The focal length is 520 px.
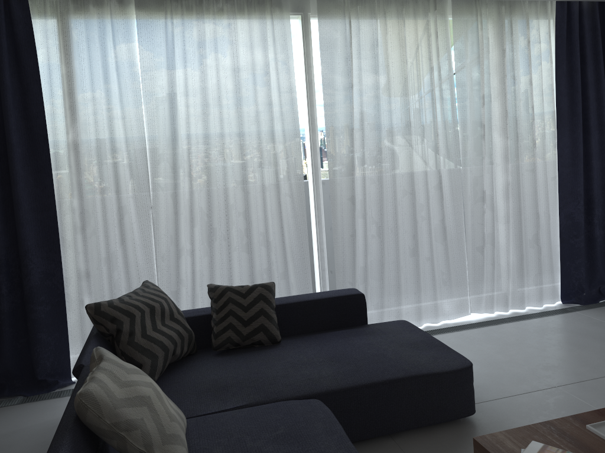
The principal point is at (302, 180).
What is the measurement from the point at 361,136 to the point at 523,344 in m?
1.85

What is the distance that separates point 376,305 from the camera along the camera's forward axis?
4.03 m

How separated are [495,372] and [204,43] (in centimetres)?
288

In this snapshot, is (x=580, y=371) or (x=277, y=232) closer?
(x=580, y=371)

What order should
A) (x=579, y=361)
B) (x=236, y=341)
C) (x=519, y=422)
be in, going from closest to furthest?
(x=519, y=422), (x=236, y=341), (x=579, y=361)

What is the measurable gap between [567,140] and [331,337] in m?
2.78

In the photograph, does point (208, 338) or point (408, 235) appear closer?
point (208, 338)

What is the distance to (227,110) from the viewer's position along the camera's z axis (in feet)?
12.5

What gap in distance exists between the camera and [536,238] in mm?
4345

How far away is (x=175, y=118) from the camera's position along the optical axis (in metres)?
3.62

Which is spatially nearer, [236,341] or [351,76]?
[236,341]

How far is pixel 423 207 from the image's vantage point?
4118 mm

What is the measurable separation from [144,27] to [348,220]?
2.01 metres

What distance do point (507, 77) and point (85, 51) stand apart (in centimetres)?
325

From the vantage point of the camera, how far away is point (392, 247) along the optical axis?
4055 mm

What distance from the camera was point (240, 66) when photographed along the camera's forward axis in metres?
3.78

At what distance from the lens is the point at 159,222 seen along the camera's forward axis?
3.66 m

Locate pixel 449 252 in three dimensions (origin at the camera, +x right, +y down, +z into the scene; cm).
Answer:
(118, 58, 418)

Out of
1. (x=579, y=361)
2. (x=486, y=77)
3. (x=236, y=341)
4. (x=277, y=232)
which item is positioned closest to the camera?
(x=236, y=341)

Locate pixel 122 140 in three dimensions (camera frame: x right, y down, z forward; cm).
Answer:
(-124, -28, 360)

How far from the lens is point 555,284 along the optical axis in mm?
4463

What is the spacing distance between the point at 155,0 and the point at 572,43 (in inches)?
133

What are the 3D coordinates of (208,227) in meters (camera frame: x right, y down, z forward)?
(-0.67, 0.34, 3.71)
